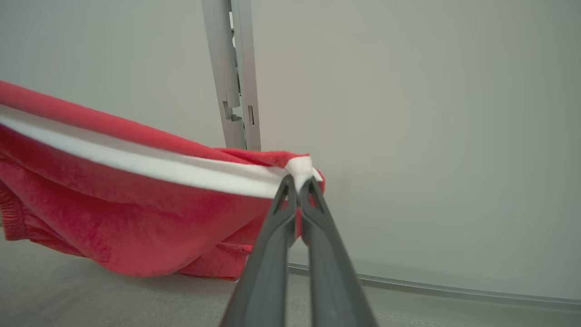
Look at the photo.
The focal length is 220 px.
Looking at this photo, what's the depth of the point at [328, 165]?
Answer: About 43.5cm.
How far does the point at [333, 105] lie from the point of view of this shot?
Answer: About 37.7cm from the camera.
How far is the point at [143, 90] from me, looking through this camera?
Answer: Somewhere near 43.6cm.
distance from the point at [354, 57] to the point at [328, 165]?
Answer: I get 19.3cm.
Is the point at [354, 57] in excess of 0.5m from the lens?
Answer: No.
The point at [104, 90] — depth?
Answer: That's 45.0cm.
